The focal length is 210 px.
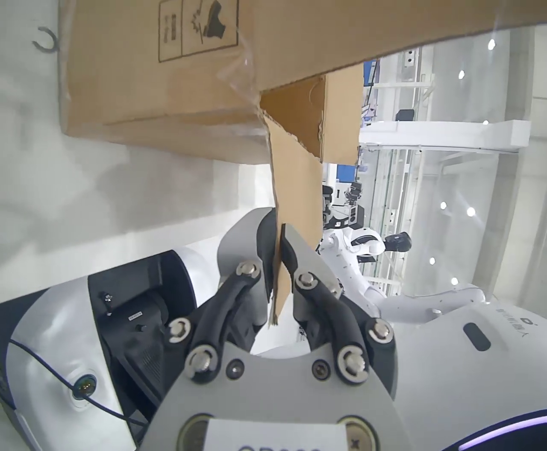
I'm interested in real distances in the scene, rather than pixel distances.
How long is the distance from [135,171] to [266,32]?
7.60 inches

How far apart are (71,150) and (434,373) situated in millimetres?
539

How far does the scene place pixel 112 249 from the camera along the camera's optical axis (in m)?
0.199

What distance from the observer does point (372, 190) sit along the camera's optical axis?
629.1 centimetres

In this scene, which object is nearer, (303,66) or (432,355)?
(303,66)

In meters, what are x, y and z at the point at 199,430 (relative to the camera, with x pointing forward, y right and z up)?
(0.048, -0.020, -0.051)

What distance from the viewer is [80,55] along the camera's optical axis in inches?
5.09

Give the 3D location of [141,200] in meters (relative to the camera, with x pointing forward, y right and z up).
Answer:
(0.222, -0.153, 0.028)

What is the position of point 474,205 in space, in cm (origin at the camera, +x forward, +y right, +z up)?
(449.0, 451.6, 47.3)

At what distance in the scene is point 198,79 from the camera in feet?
0.351

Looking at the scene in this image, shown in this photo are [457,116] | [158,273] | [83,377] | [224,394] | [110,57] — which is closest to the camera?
[224,394]

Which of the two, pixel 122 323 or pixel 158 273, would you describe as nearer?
pixel 122 323

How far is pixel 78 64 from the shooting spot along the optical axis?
0.430 feet

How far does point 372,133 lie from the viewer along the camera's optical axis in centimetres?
491.3

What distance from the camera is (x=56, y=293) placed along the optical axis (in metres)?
0.383

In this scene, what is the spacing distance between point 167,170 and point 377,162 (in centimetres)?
674.8

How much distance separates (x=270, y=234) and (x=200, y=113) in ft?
0.260

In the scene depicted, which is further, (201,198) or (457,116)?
(457,116)

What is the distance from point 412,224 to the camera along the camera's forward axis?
6034 millimetres

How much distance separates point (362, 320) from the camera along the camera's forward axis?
0.077m

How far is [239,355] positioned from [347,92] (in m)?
0.461

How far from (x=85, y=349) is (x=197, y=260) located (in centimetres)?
40.2

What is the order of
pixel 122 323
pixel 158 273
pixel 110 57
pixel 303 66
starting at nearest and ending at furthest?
pixel 303 66
pixel 110 57
pixel 122 323
pixel 158 273
